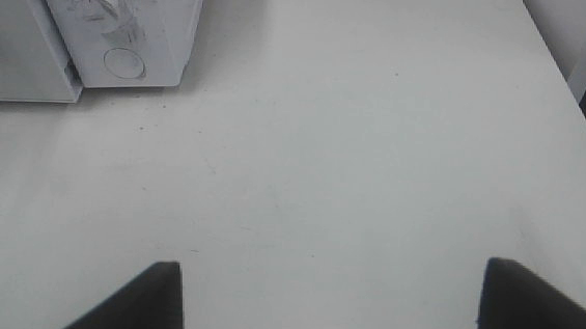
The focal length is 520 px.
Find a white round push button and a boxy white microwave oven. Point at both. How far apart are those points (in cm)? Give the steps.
White round push button: at (122, 62), depth ≈ 49.2 cm
Boxy white microwave oven: at (100, 8), depth ≈ 43.0 cm
Difference across the image ≈ 3.3 cm
Depth difference = 49.2 − 43.0 = 6.2 cm
Distance = √(difference across the image² + depth difference²) = √(3.3² + 6.2²) = 7.0 cm
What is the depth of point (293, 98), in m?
0.532
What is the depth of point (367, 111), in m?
0.521
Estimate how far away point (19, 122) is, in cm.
50.5
